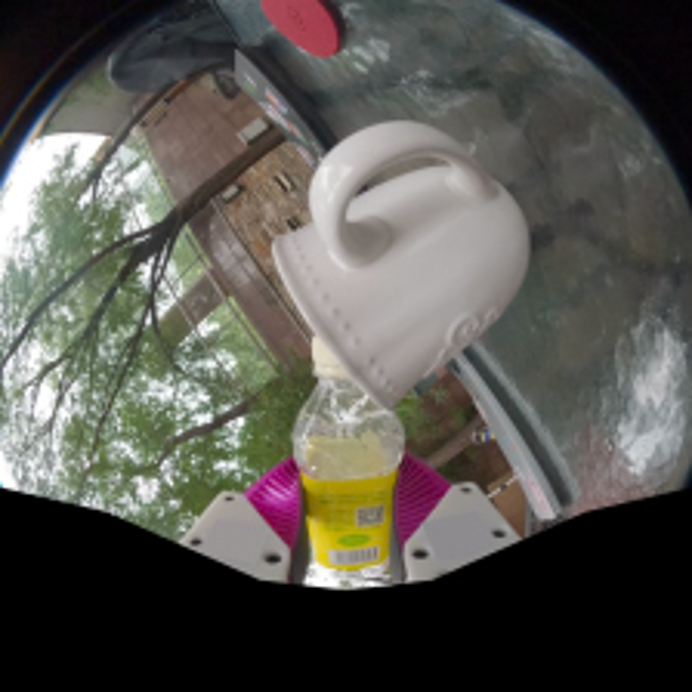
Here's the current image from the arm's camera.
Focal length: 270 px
The point at 511,406 closer than 200 millimetres to the lens? (Y/N) -> N
From this vantage point, how far off is the point at 520,421, in millimetres? Number only. -> 278
what depth is the point at 532,449 at
(in millimetres) Number only. -> 250
